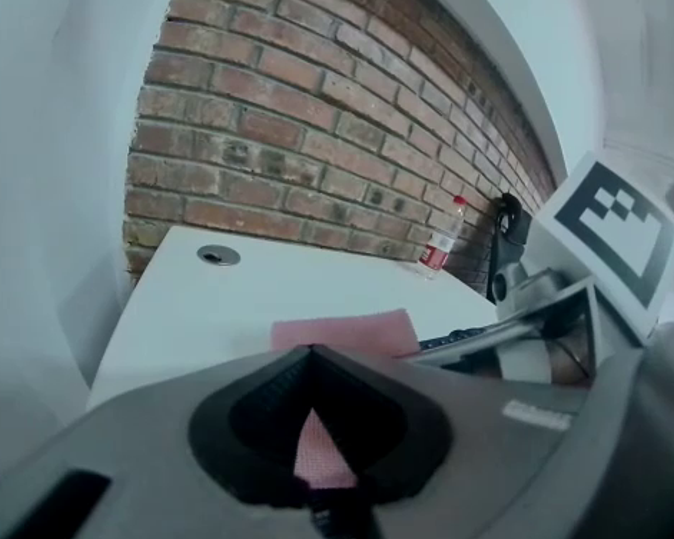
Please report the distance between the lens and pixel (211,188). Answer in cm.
32.5 cm
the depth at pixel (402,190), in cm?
52.4 cm
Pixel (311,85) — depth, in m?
0.309 m
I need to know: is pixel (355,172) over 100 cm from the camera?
nope
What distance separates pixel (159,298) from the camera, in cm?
18.4 cm
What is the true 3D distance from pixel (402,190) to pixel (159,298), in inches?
21.4 in
